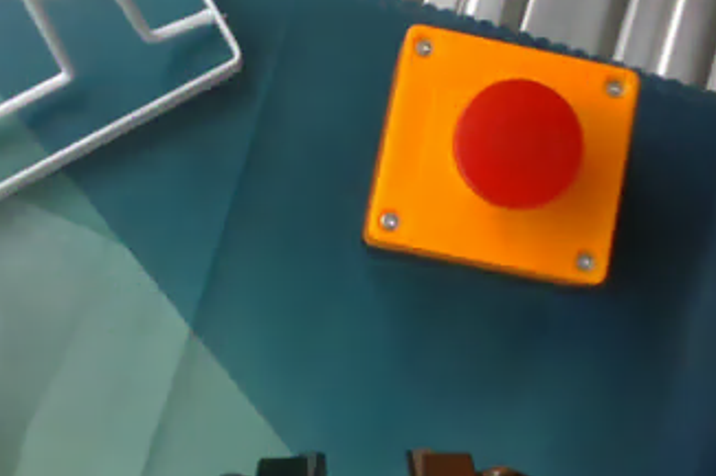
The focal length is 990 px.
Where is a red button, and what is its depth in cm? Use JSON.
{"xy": [517, 128], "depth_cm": 29.4}
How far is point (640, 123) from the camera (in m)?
0.384
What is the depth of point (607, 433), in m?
0.373
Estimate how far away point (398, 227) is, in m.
0.311
